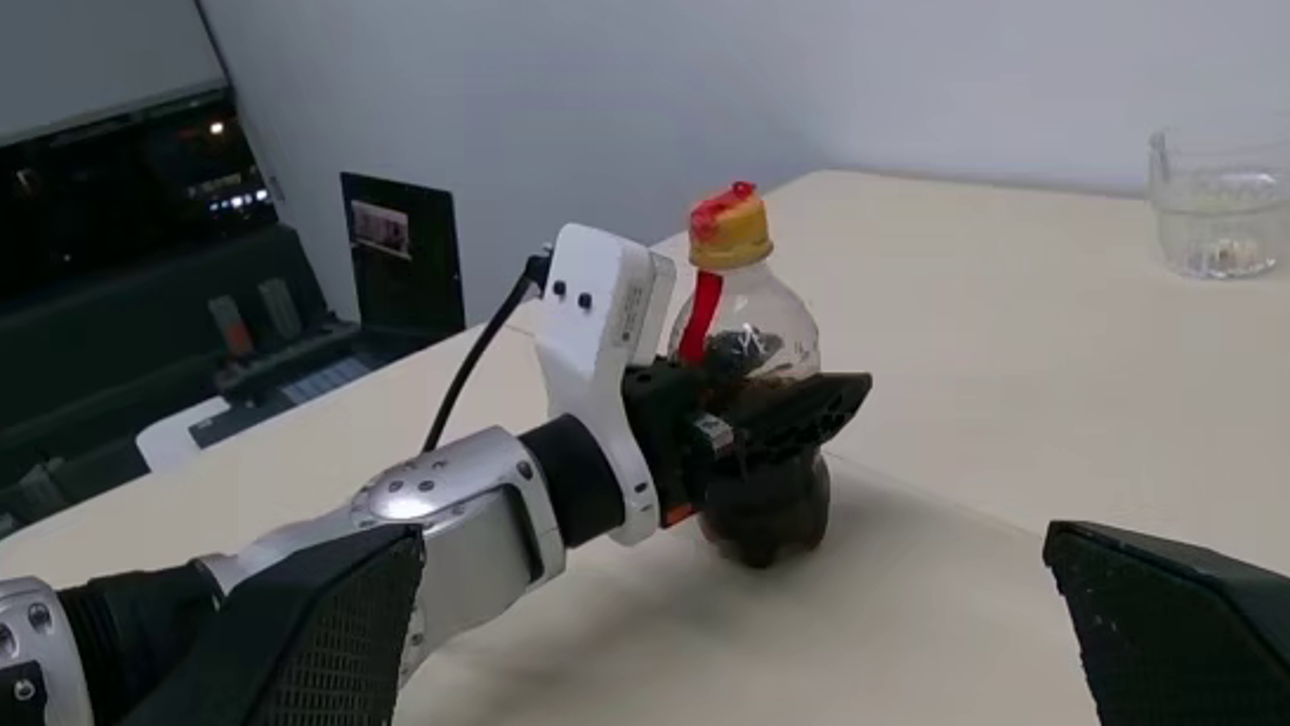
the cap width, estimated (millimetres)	28
